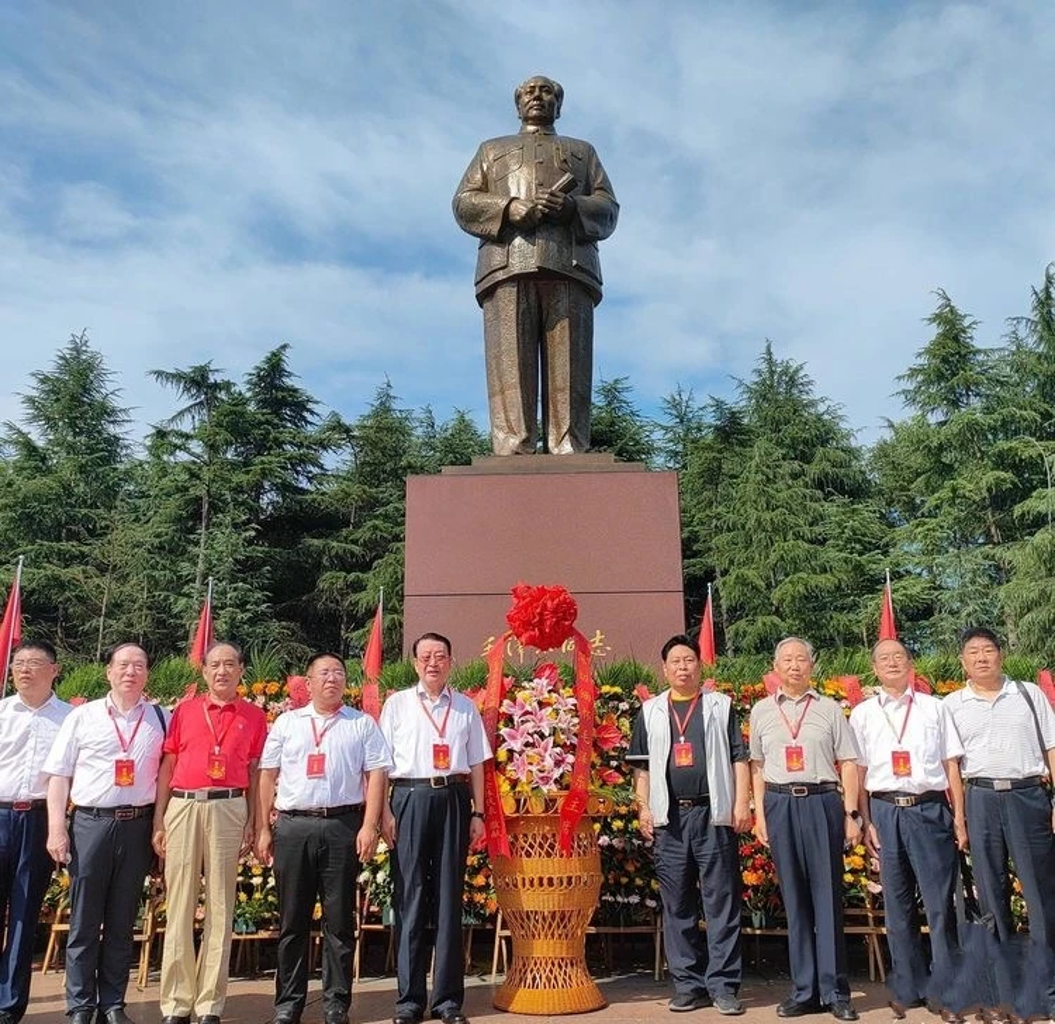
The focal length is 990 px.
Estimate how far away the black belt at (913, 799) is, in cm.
395.7
